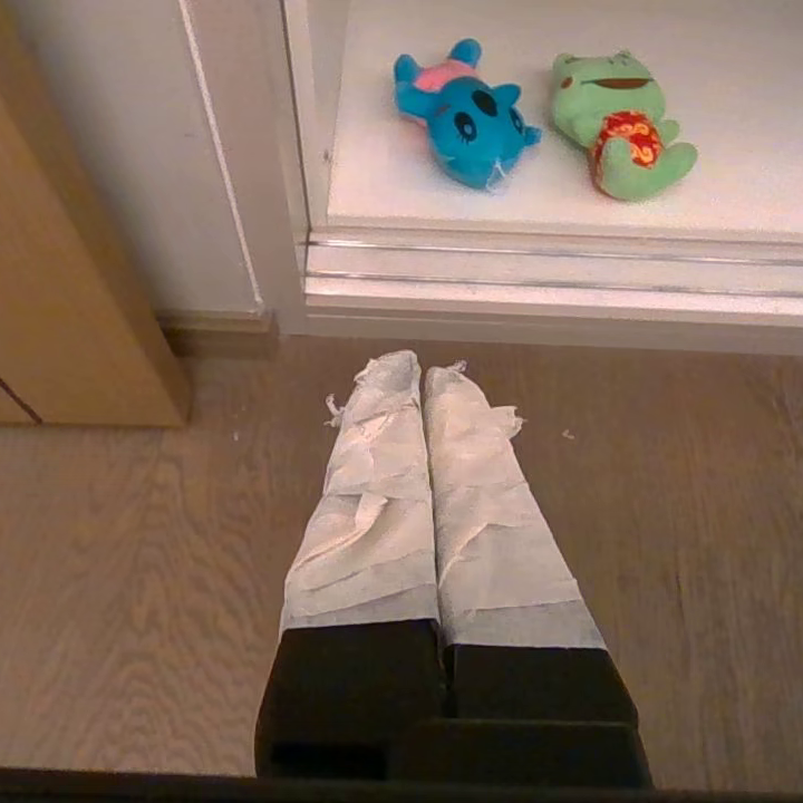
Starting from the centre of the picture, which direction leads toward the green plush toy at (609, 107), left or right? -> right
Sweeping the green plush toy at (609, 107) farther from the blue toy at (471, 118): fingers go on which side of the green plush toy at (609, 107), left or right, in the camera view? -> left
